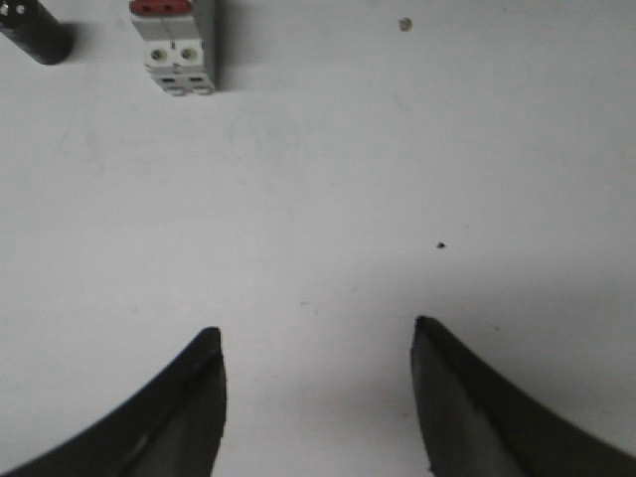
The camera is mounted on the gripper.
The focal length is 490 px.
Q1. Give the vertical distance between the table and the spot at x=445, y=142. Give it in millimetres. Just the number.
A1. 0

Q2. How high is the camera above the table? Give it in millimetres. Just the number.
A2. 320

